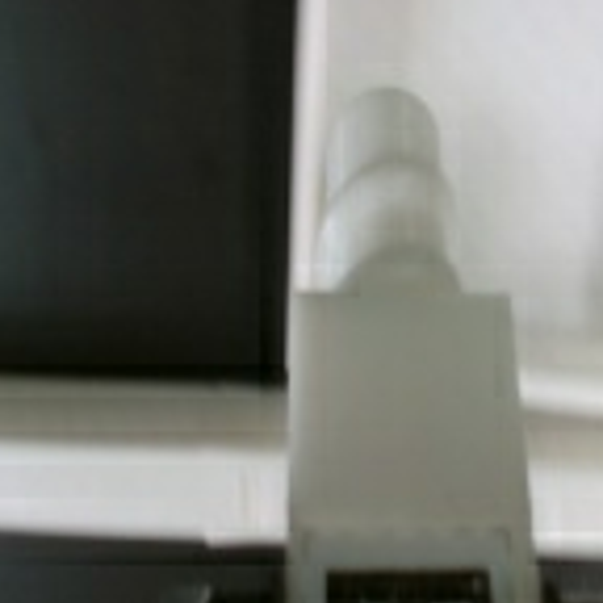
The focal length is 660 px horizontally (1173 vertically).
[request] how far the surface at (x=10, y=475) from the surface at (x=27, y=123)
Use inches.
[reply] 2.8 inches
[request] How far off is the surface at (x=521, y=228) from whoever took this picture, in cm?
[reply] 23.7 centimetres
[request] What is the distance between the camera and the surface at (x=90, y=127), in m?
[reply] 0.246 metres
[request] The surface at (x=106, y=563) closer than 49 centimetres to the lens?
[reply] yes
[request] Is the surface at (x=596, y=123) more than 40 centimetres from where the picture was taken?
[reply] no
